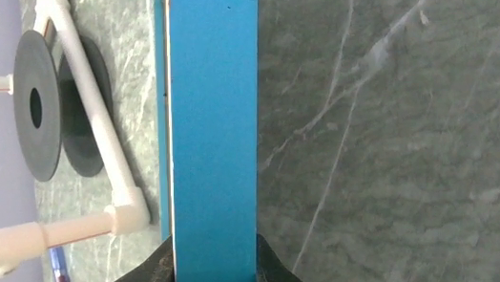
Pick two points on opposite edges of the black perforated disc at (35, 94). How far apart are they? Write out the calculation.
Actual size ≈ 19.5 cm
Endpoints: (30, 30), (44, 181)
Size in the image = √((44 − 30)² + (181 − 30)²) = 152 px
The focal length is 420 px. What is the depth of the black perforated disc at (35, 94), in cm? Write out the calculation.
Distance = focal length × actual size / size in the image = 420 × 19.5 / 152 = 53.9 cm
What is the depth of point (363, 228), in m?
0.274
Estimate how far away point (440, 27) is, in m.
0.222
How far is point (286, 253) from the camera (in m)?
0.328
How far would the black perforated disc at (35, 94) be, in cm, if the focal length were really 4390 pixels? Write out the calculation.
Distance = focal length × actual size / size in the image = 4390 × 19.5 / 152 = 563.2 cm
